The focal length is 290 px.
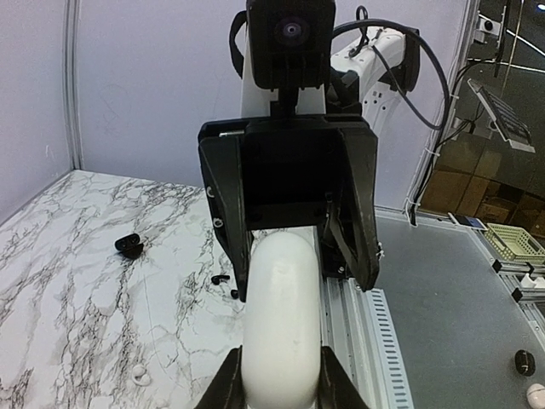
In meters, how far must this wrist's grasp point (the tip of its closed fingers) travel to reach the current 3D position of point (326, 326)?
0.351

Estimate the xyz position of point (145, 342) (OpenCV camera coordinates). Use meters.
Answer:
(-0.179, 0.179, 0.333)

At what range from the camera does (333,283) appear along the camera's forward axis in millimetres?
499

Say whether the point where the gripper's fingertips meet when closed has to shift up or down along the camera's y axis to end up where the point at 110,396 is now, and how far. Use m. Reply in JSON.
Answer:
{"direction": "down", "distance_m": 0.169}

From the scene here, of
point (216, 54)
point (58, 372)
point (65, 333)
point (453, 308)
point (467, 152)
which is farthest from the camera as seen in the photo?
point (467, 152)

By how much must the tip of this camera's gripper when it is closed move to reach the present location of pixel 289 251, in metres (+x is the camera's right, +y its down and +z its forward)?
(0.003, -0.039, 0.001)

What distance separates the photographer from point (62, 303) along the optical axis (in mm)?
345

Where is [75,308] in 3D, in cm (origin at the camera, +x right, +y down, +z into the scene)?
(-30.8, 14.9, 34.6)

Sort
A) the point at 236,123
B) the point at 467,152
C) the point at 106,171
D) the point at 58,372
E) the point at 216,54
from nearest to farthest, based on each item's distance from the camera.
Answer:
1. the point at 236,123
2. the point at 58,372
3. the point at 216,54
4. the point at 106,171
5. the point at 467,152

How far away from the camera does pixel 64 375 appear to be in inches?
10.00

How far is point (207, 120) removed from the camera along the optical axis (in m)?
0.691

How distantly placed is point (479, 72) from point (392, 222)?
468mm

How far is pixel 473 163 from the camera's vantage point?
7.700 ft

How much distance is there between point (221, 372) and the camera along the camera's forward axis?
7.4 centimetres

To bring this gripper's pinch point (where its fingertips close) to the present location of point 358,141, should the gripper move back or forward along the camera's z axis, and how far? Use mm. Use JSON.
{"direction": "forward", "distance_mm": 47}

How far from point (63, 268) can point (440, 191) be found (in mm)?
2916

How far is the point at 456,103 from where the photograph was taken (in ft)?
1.975

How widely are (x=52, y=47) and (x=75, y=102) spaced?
186mm

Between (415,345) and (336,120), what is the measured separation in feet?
1.313

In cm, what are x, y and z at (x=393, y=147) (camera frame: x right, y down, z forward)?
(30.1, -16.2, 69.4)

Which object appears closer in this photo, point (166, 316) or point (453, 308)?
point (166, 316)

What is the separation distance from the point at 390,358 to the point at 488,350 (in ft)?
0.704

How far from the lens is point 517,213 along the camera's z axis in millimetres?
2596

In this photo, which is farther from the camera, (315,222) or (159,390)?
(159,390)

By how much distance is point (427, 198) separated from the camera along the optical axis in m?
2.571

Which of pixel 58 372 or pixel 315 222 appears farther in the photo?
pixel 58 372

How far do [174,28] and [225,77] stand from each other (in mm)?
187
